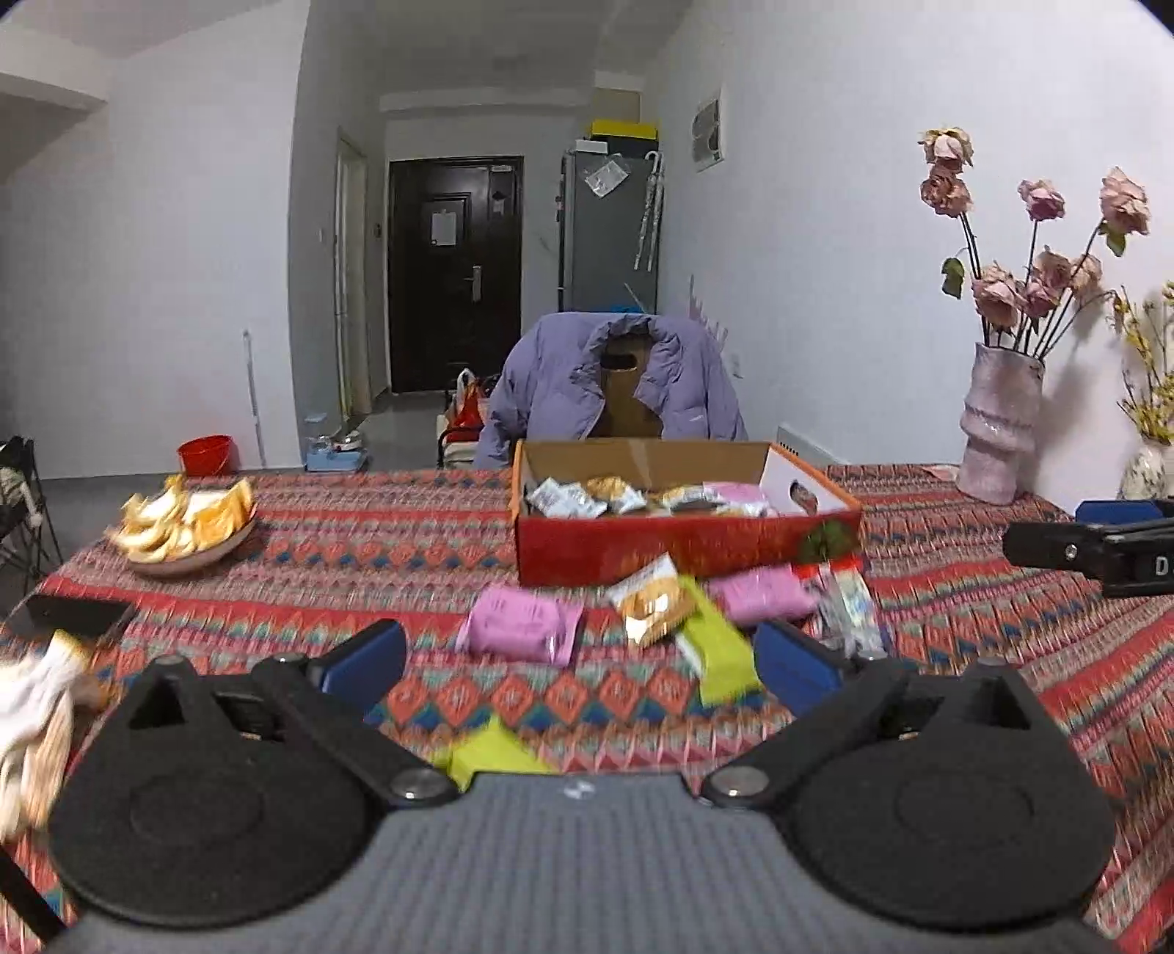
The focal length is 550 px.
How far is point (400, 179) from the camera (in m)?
4.035
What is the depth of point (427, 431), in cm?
361.3
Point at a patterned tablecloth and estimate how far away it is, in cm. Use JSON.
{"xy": [990, 646], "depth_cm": 36.5}
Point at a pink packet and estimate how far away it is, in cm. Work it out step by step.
Pixel: (523, 624)
Edge pixels: (467, 616), (581, 640)
Size in the image = √((581 − 467)² + (640 − 616)²) = 116 px
True size ≈ 8.4 cm
Depth = focal length × true size / size in the image = 550 × 8.4 / 116 = 39.8 cm
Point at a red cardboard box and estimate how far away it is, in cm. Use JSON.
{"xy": [682, 547], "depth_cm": 46.5}
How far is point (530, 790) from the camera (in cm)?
5.8
